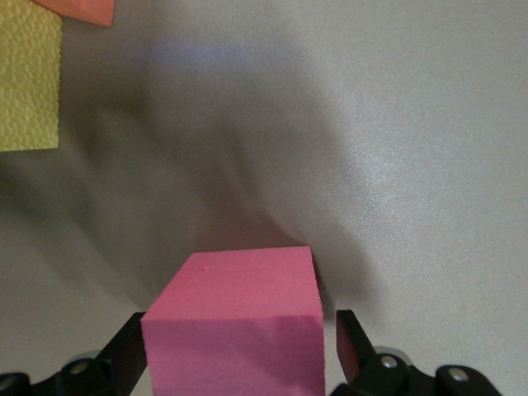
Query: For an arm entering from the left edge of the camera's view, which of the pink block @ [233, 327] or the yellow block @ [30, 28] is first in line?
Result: the yellow block
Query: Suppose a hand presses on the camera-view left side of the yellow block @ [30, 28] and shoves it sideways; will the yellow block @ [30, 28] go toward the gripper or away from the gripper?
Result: toward the gripper
